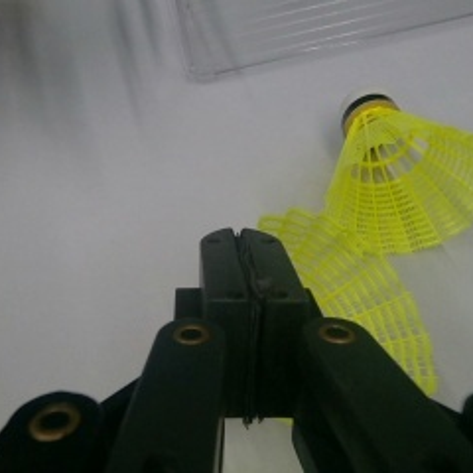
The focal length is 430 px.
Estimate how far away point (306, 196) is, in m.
0.210
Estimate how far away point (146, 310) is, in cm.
19.3
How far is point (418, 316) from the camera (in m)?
0.175
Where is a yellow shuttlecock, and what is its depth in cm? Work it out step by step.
Location: (416, 174)
Edges: (376, 251), (432, 123)
Apparent size = √((432 - 376)² + (251 - 123)²) = 140 px
Physical size ≈ 5.8 cm
Depth = focal length × physical size / apparent size = 430 × 5.8 / 140 = 17.8 cm
